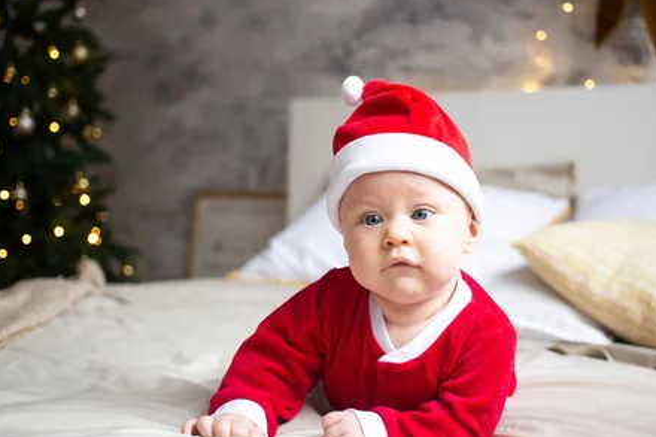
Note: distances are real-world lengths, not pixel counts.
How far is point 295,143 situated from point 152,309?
131 cm

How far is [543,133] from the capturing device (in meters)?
2.54

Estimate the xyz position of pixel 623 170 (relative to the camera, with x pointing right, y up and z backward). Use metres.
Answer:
(0.92, 0.15, -2.43)

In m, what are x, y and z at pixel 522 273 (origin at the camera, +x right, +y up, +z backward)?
(0.42, -0.12, -1.70)

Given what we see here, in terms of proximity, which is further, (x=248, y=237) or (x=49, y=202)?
(x=248, y=237)

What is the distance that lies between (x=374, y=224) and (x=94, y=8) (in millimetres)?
3011

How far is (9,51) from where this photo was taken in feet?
8.50

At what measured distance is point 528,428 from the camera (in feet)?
3.07

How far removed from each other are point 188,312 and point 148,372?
0.51 meters

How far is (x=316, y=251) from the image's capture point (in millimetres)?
2189

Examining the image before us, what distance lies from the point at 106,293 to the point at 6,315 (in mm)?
439

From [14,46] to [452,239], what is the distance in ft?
6.91

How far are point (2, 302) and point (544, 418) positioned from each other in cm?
108

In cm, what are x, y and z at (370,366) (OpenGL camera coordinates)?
(5, -18, -97)

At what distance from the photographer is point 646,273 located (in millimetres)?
1446

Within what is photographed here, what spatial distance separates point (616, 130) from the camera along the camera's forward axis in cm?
244

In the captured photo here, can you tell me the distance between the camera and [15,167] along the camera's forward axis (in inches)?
102

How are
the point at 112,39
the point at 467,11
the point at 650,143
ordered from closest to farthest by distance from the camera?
the point at 650,143
the point at 467,11
the point at 112,39

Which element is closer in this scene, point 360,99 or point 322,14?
point 360,99

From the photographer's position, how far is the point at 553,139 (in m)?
2.53

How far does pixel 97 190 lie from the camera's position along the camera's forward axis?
9.76ft

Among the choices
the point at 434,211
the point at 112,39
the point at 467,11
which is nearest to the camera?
the point at 434,211
